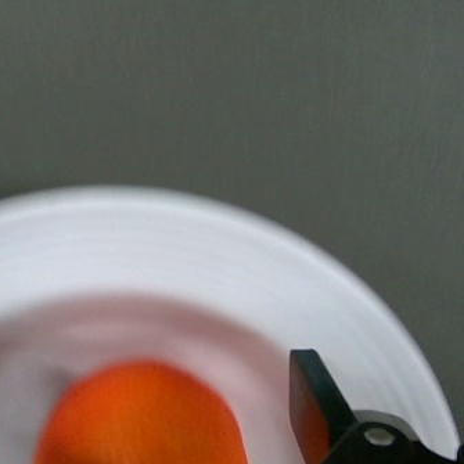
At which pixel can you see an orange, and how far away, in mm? (144,434), 147 mm
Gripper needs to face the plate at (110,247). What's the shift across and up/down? left: 8 mm, then up: 43 mm
